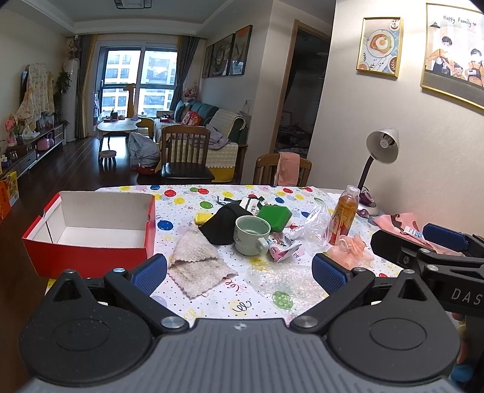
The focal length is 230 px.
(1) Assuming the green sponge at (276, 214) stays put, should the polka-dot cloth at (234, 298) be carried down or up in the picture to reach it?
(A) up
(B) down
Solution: (A) up
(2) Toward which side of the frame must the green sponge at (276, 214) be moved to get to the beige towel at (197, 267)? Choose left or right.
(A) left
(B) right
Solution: (A) left
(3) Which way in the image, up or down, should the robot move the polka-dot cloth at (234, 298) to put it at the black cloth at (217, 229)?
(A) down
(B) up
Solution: (B) up
